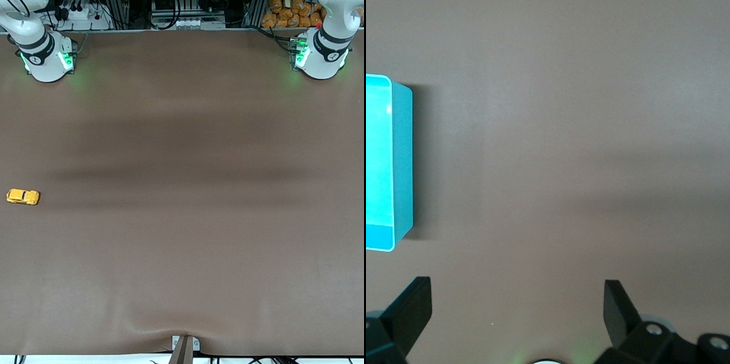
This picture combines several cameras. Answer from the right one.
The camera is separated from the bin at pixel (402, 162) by 55.8 cm.
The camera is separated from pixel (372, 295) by 67.5 cm.
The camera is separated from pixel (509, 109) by 59.3 cm.
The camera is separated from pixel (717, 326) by 68.8 cm.
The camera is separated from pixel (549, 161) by 61.3 cm.
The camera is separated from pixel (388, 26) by 56.2 cm.
